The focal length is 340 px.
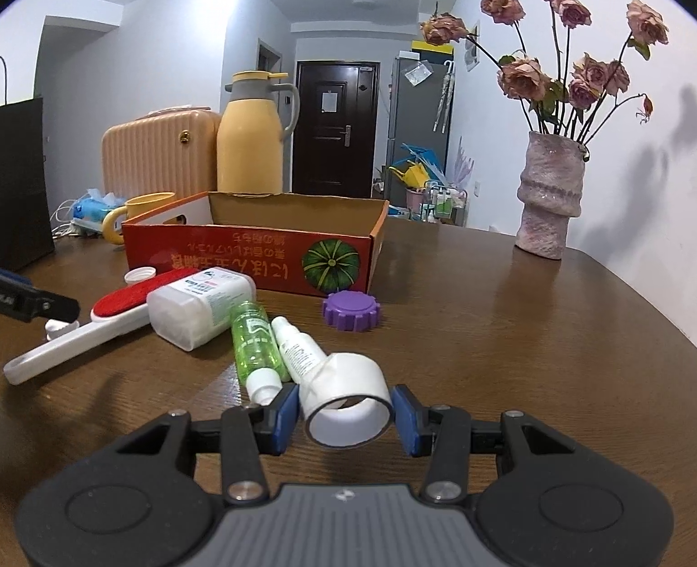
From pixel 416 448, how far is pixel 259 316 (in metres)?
0.191

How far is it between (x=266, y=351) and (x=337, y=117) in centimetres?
484.6

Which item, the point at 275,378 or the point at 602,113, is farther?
the point at 602,113

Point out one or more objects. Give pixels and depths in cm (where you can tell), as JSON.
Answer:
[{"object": "purple lid", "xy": [351, 311], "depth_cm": 30.0}, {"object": "white bottle", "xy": [300, 348], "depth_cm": 22.4}, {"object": "white tape roll", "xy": [347, 404]}]

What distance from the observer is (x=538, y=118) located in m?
0.496

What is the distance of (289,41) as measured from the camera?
379.9 centimetres

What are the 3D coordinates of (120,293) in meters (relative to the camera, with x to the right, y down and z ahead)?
(-0.227, 0.005, 0.281)

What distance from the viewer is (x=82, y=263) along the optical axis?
0.429 m

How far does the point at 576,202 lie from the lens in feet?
1.717

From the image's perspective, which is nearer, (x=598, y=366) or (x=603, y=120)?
(x=598, y=366)

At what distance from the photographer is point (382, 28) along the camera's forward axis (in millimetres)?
3617

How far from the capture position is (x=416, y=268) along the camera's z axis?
0.461 metres

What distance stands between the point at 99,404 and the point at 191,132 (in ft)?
1.881

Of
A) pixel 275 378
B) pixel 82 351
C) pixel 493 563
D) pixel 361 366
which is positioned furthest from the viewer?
pixel 82 351

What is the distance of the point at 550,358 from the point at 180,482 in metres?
0.319

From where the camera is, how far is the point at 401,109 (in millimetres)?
2777

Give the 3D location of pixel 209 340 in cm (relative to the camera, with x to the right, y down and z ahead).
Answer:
(-11.5, 4.6, 25.9)

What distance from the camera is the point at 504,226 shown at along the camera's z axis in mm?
1383
